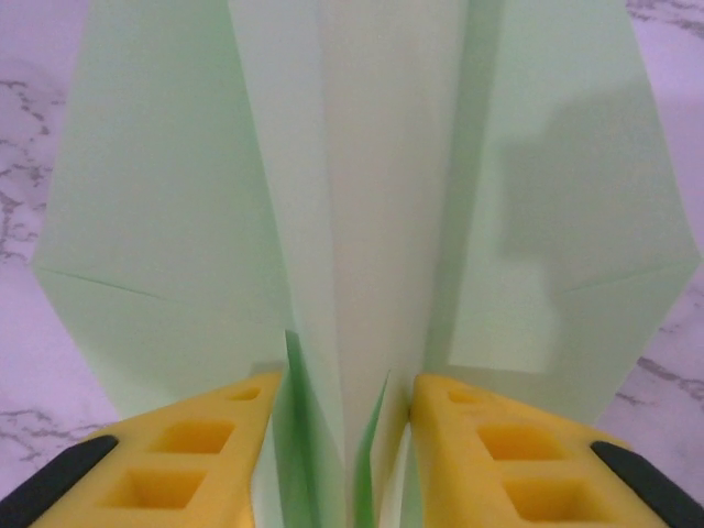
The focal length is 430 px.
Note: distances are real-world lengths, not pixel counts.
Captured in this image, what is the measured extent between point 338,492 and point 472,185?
0.068 meters

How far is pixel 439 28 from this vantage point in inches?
3.40

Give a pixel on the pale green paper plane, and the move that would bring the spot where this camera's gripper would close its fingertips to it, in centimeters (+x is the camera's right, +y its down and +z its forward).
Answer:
(363,198), offset (0.2, -4.2, -0.9)

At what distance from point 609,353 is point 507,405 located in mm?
31

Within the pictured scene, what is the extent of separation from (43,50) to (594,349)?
137 mm

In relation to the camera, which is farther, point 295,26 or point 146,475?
point 295,26

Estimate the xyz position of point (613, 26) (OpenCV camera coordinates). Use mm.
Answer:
(54, -48, 88)

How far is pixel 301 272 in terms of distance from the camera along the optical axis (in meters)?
0.089

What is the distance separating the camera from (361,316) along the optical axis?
86mm

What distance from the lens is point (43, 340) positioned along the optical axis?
9.6cm

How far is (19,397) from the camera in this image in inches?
3.77

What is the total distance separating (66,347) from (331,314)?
0.201 ft

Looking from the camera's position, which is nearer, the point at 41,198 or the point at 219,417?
the point at 219,417

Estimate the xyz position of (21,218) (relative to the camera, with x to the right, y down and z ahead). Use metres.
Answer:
(-0.074, -0.010, 0.096)

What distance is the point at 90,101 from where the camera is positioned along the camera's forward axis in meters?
0.091

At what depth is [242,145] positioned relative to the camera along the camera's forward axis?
0.297 ft

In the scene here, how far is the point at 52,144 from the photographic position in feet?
0.314
